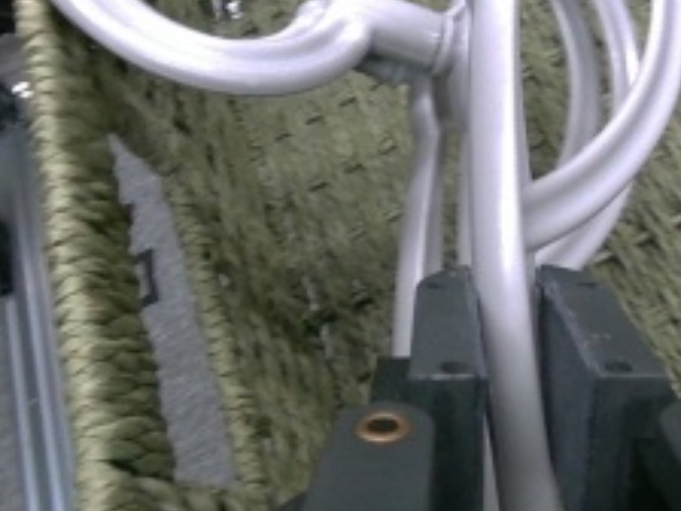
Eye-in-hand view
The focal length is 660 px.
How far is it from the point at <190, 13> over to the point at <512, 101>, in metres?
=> Looks like 0.19 metres.
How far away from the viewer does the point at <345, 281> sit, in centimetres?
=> 21 centimetres, roughly.
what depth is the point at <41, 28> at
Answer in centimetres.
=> It's roughly 12 centimetres from the lens.
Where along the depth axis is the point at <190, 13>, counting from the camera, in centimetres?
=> I'd estimate 25 centimetres.
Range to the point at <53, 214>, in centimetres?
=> 11 centimetres or so.
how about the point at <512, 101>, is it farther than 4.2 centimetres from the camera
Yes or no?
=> Yes
